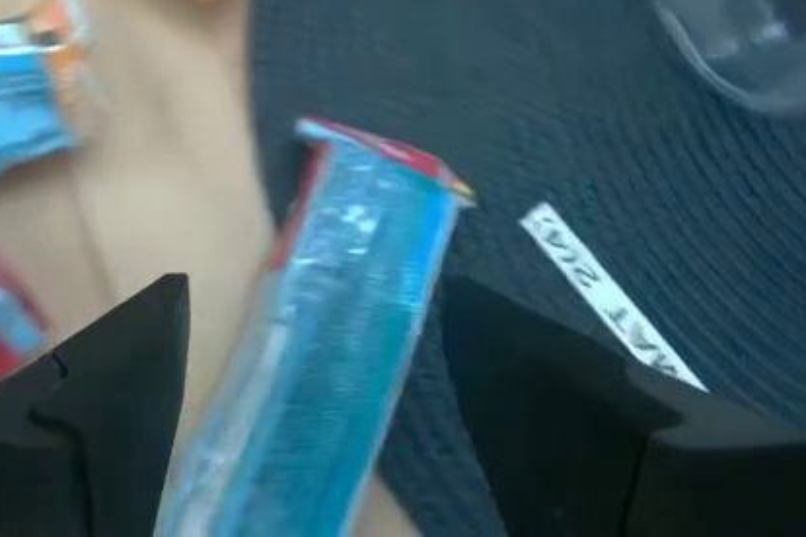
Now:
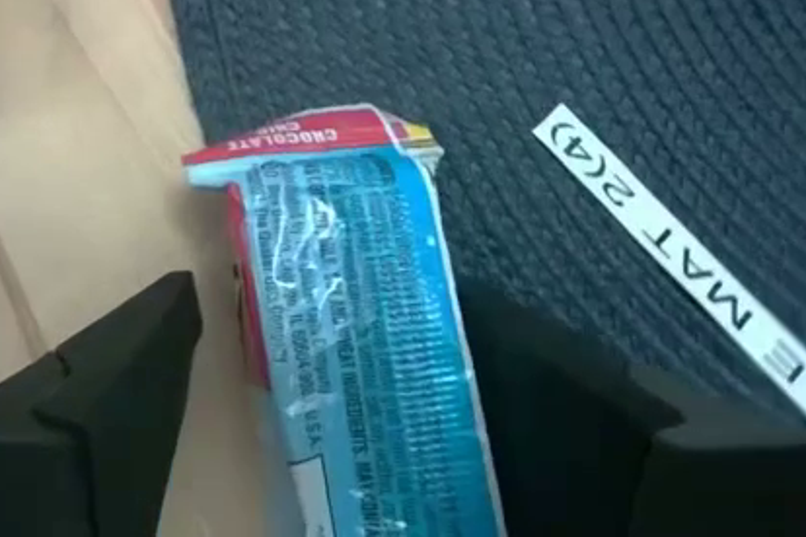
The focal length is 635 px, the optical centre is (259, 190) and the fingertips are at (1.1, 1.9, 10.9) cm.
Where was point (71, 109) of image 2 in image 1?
[167, 173]
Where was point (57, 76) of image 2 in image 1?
[159, 147]
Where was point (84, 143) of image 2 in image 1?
[174, 199]
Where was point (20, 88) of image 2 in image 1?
[130, 153]
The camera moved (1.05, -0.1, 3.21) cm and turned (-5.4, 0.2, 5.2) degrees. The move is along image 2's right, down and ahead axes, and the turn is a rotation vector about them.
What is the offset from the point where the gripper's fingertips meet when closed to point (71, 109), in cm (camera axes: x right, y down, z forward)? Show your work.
Same point in image 1: (167, 173)
Lens distortion: small
With the camera's turn undone = (167, 173) rotated by (5.4, -0.2, -5.2) degrees = (160, 121)
Shift in x = 160 - 71 = 89 px
Pixels from centre = 160 - 259 = -99 px
Depth = (focal length * move right - pixels from centre * move ahead) / shift = (635 * 1.05 - (-99) * 3.21) / 89 = (666.75 - (-317.79)) / 89 = 984.54 / 89 = 11.1 cm
Right of the camera = (x - centre x) * depth / focal length = (71 - 259) * 11.1 / 635 = -3.3 cm
Down from the camera = (y - centre y) * depth / focal length = (109 - 190) * 11.1 / 635 = -1.4 cm
From the fingertips = (right, down, depth) - fingertips = (-3.3, -1.4, 11.1) - (1.1, 1.9, 10.9) = (-4.4, -3.3, 0.2) cm
Between the fingers? no
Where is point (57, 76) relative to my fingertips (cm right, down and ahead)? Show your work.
Same point in image 1: (159, 147)
Lens distortion: small
With the camera's turn undone = (159, 147) rotated by (5.4, -0.2, -5.2) degrees = (149, 96)
Shift in x = 149 - 57 = 92 px
Pixels from centre = 149 - 259 = -110 px
Depth = (focal length * move right - pixels from centre * move ahead) / shift = (635 * 1.05 - (-110) * 3.21) / 92 = (666.75 - (-353.1)) / 92 = 1019.85 / 92 = 11.1 cm
Right of the camera = (x - centre x) * depth / focal length = (57 - 259) * 11.1 / 635 = -3.5 cm
Down from the camera = (y - centre y) * depth / focal length = (76 - 190) * 11.1 / 635 = -2.0 cm
From the fingertips = (right, down, depth) - fingertips = (-3.5, -2.0, 11.1) - (1.1, 1.9, 10.9) = (-4.6, -3.9, 0.2) cm
Between the fingers? no
